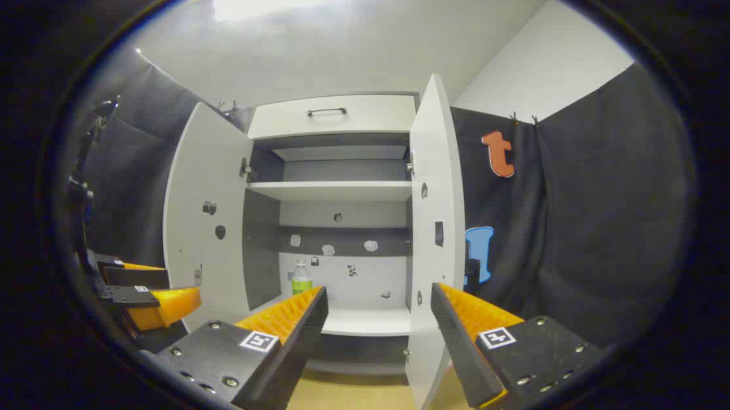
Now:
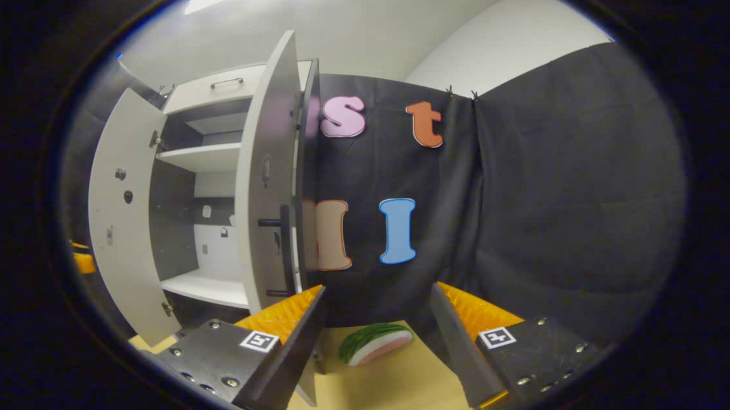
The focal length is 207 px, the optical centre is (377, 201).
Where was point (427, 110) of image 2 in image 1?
[499, 140]
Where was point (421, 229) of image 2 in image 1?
[497, 254]
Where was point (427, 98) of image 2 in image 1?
[497, 128]
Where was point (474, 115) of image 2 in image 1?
[537, 141]
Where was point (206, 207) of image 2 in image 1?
[295, 236]
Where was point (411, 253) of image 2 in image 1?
[487, 276]
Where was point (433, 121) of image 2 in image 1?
[505, 151]
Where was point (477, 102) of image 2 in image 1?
[538, 127]
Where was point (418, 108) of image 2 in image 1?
[492, 138]
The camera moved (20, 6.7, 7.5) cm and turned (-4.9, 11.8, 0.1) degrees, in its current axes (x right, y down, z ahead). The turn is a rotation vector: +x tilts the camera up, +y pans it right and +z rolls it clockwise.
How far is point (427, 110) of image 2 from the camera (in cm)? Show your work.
Same point in image 1: (499, 140)
Lens distortion: too large to triangulate
Estimated depth ~ 96.7 cm
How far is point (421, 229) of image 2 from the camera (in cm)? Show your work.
Same point in image 1: (497, 254)
Lens distortion: too large to triangulate
Estimated depth ~ 94.8 cm
